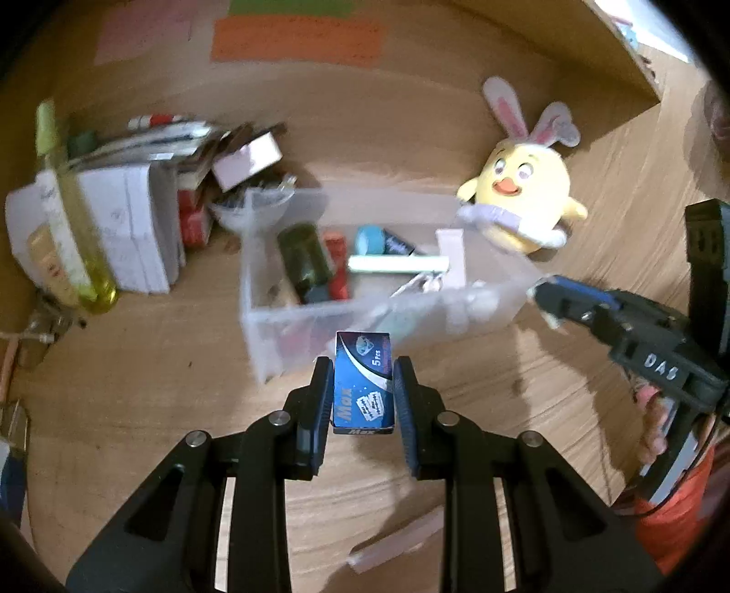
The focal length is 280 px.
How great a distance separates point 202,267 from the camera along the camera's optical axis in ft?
0.875

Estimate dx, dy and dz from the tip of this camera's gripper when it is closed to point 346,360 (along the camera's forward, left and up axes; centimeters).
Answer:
(-0.4, 0.8, 0.5)

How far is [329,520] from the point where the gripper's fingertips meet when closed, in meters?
0.107

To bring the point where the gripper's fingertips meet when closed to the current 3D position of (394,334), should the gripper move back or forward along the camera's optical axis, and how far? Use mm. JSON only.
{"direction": "forward", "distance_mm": 77}

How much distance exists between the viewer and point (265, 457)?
0.198 ft

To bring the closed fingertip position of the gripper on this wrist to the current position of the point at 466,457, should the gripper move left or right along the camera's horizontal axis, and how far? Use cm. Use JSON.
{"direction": "right", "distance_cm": 2.6}

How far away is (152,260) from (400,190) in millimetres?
357

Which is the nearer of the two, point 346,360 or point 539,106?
point 346,360

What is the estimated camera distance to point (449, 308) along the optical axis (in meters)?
0.204

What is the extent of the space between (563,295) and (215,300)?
0.283 meters

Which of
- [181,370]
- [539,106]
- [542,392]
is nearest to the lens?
[181,370]

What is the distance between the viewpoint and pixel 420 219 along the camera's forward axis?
13.16 inches

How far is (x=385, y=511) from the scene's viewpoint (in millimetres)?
141

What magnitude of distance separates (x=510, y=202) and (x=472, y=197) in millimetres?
105

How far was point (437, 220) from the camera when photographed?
1.126 feet

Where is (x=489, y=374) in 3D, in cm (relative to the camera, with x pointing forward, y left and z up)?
(23.3, -11.5, -7.3)

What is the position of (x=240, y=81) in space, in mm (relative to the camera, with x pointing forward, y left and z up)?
(238, 149, 256)

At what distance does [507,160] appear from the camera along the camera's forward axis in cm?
33.2

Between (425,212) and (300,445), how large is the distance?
0.310 m

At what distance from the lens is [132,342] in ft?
0.608

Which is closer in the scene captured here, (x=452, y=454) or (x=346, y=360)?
(x=452, y=454)

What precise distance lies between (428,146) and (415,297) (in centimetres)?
30.8

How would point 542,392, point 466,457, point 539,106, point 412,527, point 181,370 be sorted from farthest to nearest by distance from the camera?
point 539,106 > point 542,392 > point 181,370 > point 412,527 > point 466,457

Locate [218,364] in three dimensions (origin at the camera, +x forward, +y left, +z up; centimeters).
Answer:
(19.6, 11.6, -5.5)

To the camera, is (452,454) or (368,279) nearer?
(452,454)

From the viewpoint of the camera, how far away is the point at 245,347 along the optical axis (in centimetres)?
21.3

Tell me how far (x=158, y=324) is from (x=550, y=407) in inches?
14.90
